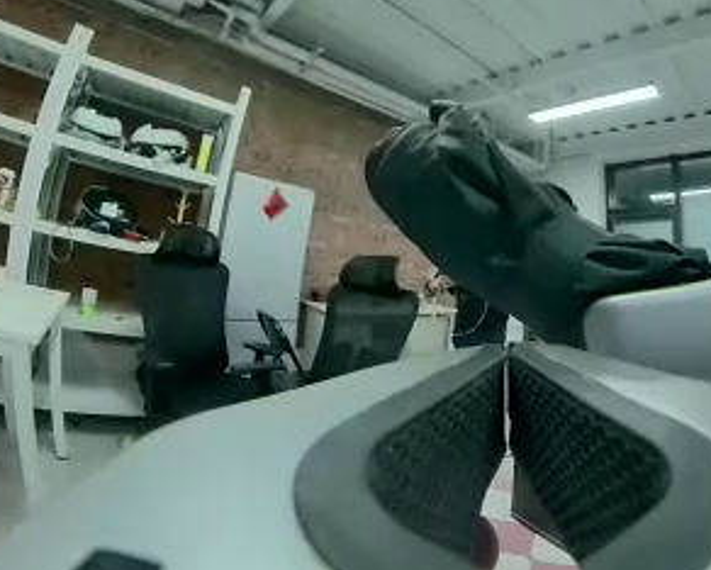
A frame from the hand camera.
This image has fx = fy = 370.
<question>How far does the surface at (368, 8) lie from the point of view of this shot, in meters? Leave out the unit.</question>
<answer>2.260</answer>
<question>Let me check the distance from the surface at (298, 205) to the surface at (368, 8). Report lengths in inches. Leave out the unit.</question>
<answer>59.9</answer>
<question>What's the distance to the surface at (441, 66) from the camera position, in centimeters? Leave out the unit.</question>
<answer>287.7</answer>
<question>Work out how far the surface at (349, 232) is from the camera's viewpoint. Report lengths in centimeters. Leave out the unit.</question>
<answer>337.9</answer>
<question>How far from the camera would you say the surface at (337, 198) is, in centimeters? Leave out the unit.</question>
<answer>327.1</answer>
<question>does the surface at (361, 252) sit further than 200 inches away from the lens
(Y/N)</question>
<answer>N.</answer>
